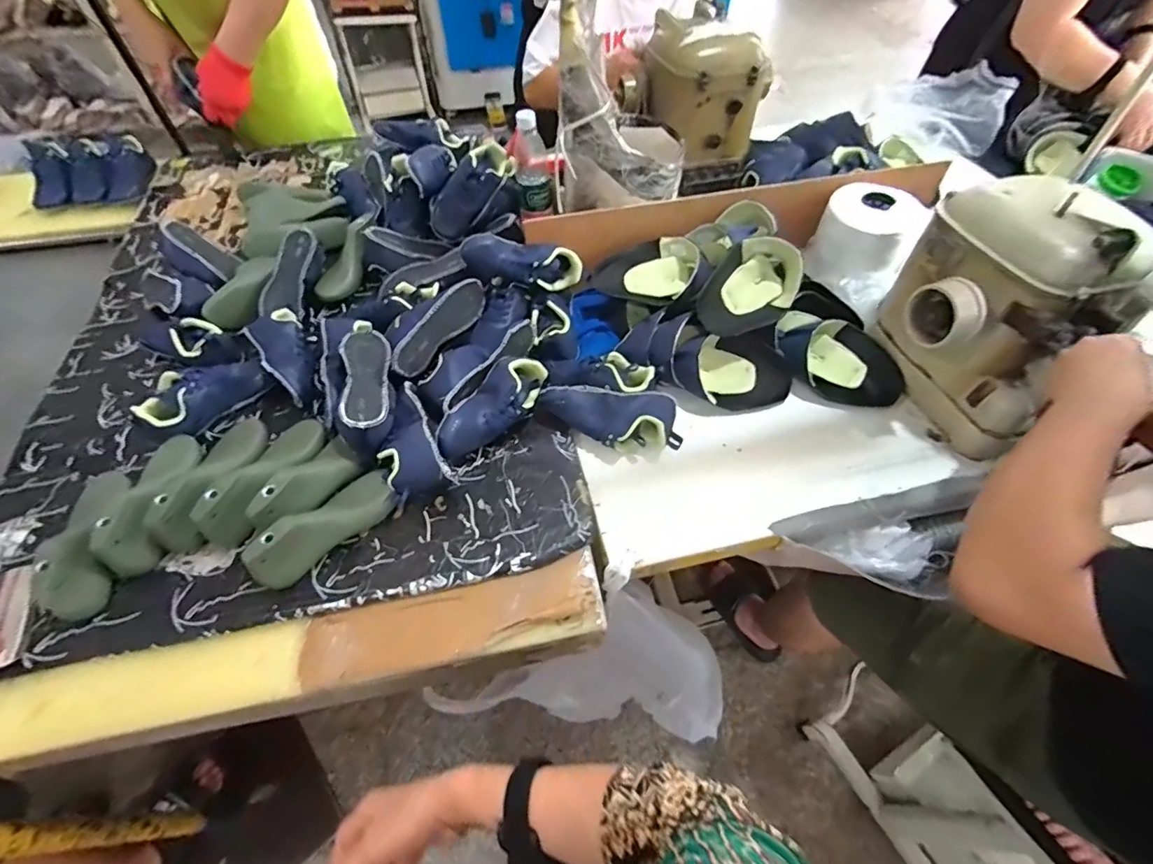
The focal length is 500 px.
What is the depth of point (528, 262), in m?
0.777
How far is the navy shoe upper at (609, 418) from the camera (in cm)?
70.4
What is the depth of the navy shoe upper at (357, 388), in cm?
71.2
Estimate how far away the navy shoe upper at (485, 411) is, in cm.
72.0
